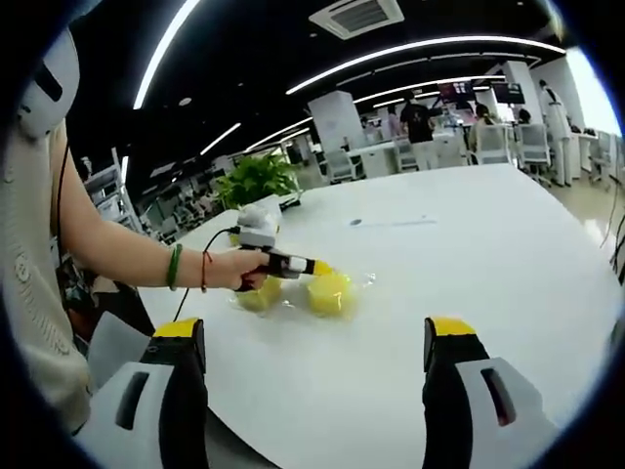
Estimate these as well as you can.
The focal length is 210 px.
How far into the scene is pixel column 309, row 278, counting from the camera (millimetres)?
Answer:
438mm
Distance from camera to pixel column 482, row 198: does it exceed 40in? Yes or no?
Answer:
no
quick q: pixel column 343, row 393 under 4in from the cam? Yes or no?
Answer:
no
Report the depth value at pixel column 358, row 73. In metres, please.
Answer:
4.107m
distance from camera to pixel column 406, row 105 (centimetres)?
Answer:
218.3cm
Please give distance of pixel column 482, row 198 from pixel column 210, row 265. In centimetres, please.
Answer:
70.8cm
